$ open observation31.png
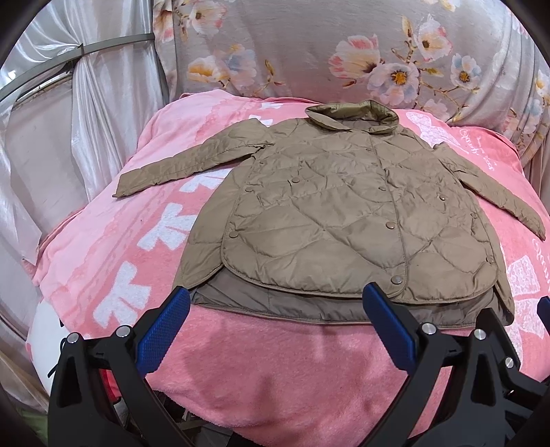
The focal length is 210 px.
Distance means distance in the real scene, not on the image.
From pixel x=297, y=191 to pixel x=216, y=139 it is 30 cm.
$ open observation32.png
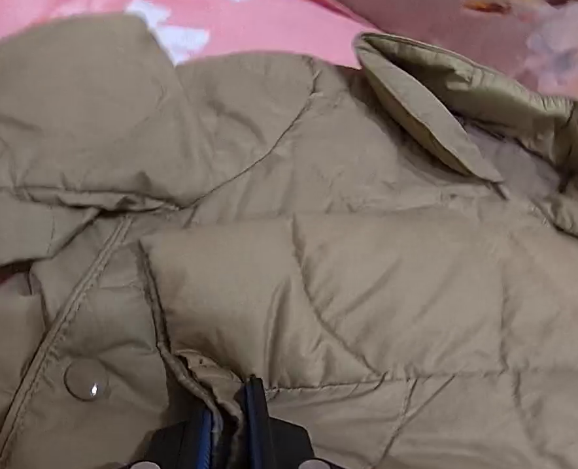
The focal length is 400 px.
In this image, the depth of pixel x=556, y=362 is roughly 15 cm.
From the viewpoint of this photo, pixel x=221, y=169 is 17 cm away.
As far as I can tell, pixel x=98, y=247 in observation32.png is 13 cm from the camera.
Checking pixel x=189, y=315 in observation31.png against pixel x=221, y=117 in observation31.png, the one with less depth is pixel x=189, y=315 in observation31.png.
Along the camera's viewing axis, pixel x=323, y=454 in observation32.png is 10 cm out.
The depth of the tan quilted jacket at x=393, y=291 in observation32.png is 15 cm.
